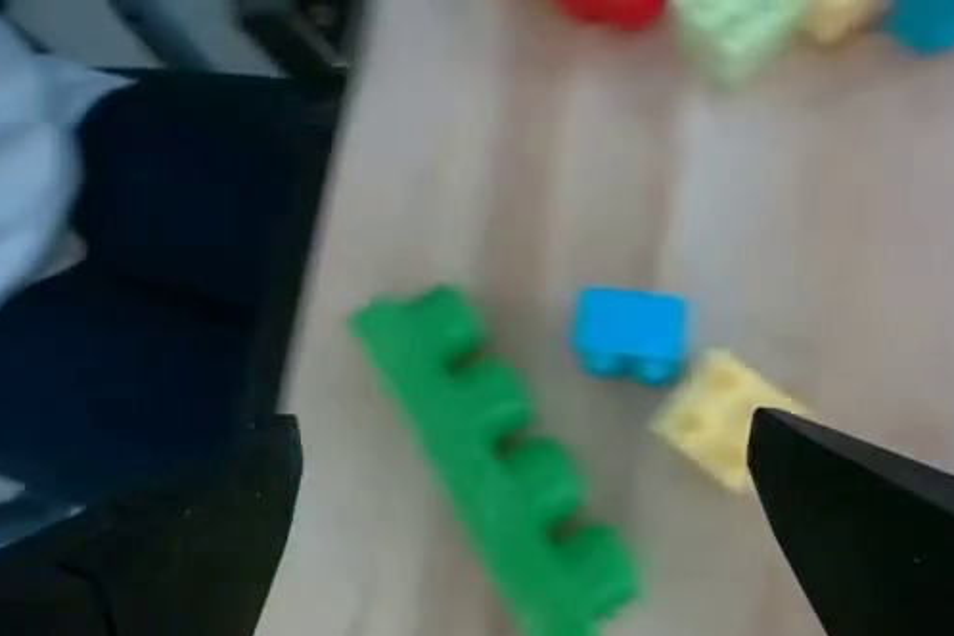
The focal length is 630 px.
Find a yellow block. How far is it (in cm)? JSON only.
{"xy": [723, 416], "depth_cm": 18.5}
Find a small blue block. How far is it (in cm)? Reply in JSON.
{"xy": [627, 330], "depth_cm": 18.7}
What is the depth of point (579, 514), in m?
0.210
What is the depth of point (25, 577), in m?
0.056
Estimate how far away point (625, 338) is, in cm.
18.7
